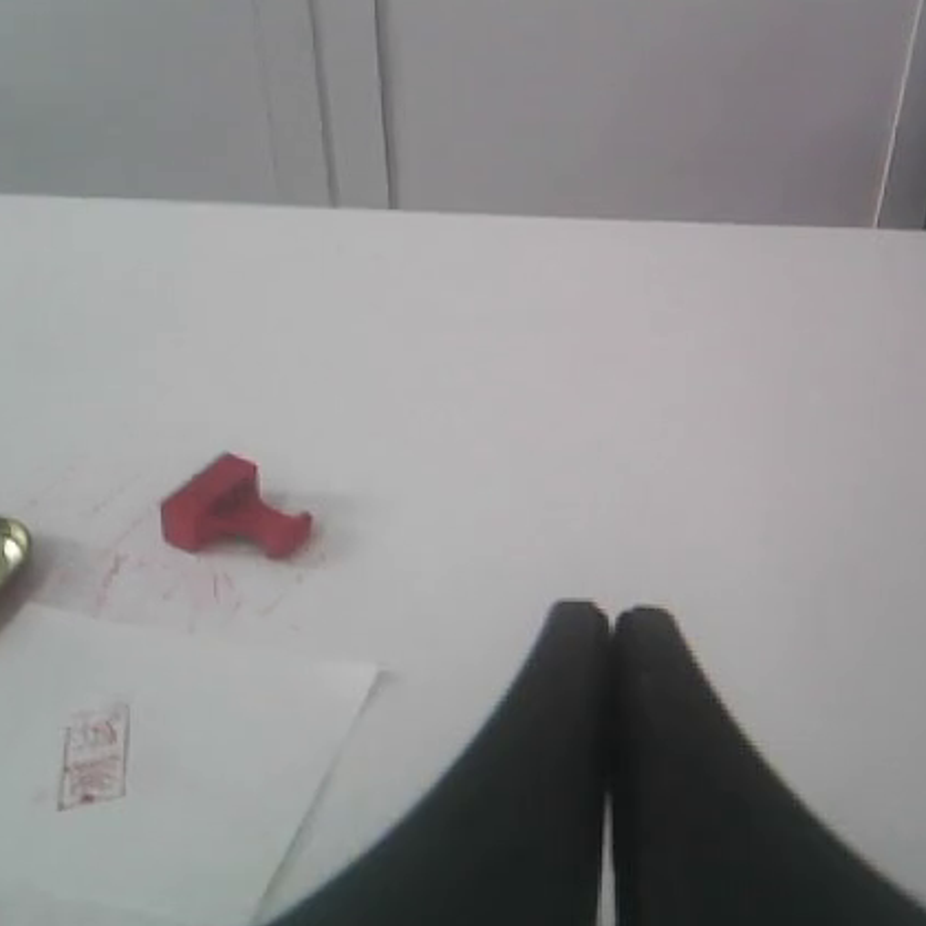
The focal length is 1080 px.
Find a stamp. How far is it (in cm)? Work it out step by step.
Location: (232, 512)
Endpoints: (235, 542), (241, 456)
Size in pixels = sqrt((241 - 235)**2 + (542 - 456)**2) = 86 px
Real size ~ 3.7 cm
Depth = focal length * real size / size in pixels = 1080 * 3.7 / 86 = 46.5 cm
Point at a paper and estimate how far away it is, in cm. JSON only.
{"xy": [153, 770], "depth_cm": 37.2}
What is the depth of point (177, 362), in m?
0.592
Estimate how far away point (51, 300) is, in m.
0.652
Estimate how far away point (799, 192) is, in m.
0.831
